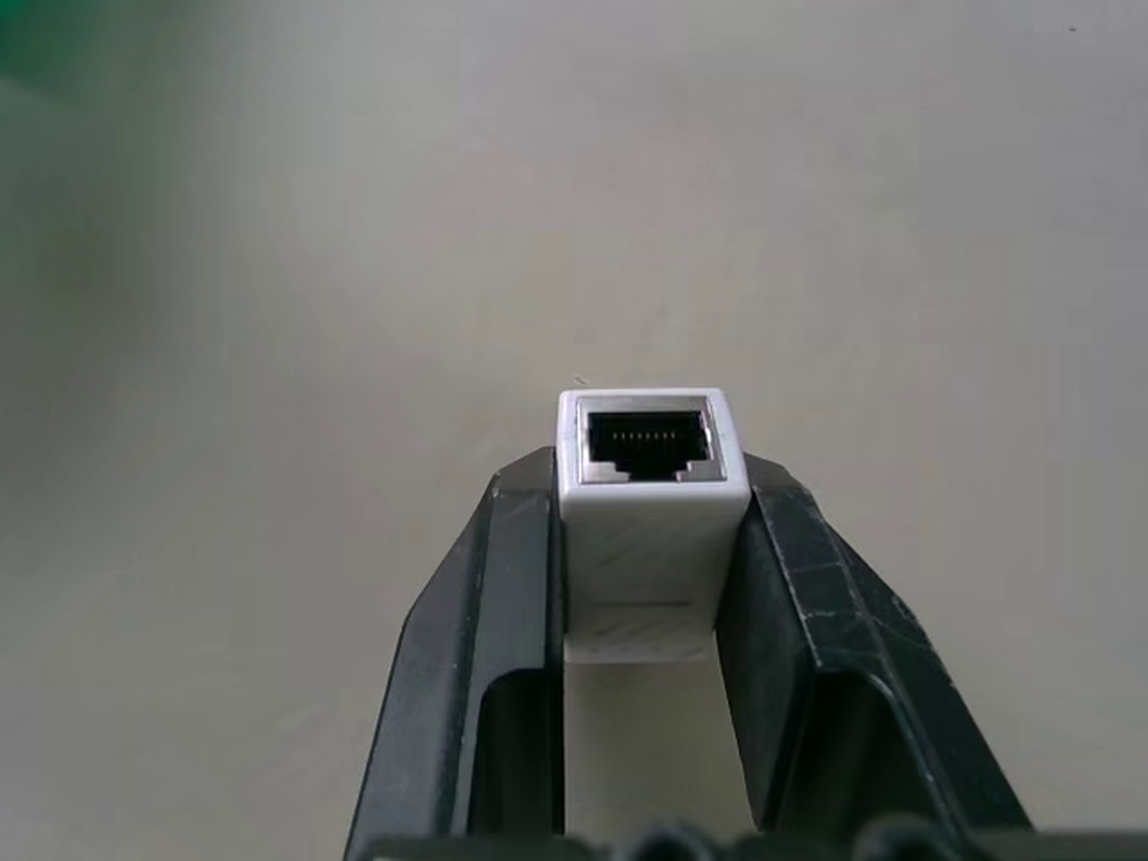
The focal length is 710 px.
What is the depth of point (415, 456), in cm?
11.2
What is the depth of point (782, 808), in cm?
6.7
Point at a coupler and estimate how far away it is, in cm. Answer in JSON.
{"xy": [646, 487], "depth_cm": 7.6}
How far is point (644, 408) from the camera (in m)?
0.084
